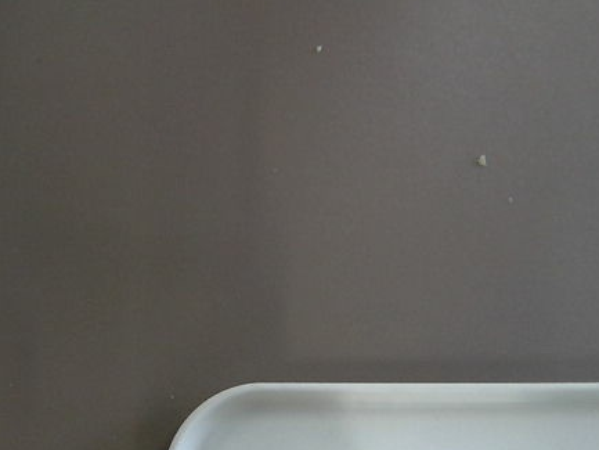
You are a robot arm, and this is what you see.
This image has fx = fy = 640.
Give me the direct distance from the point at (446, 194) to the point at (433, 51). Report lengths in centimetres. 6.1 cm
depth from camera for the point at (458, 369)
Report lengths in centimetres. 25.2 cm
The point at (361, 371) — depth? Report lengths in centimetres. 24.7 cm
